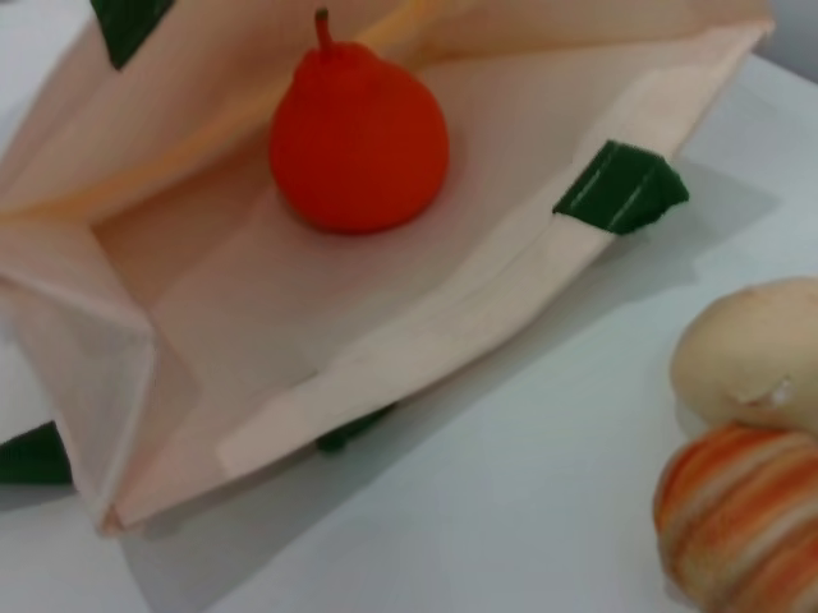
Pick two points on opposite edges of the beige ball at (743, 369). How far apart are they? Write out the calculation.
Actual size: about 4.6 cm
Opposite edges: (743, 289), (743, 423)
Size in the image = 423 - 289 = 134 px
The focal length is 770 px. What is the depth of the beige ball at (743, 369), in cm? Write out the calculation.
Depth = focal length * actual size / size in the image = 770 * 4.6 / 134 = 26.4 cm
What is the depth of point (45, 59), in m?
0.591
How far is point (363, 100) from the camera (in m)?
0.329
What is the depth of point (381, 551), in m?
0.255
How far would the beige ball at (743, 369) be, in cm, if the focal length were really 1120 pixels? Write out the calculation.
Depth = focal length * actual size / size in the image = 1120 * 4.6 / 134 = 38.4 cm
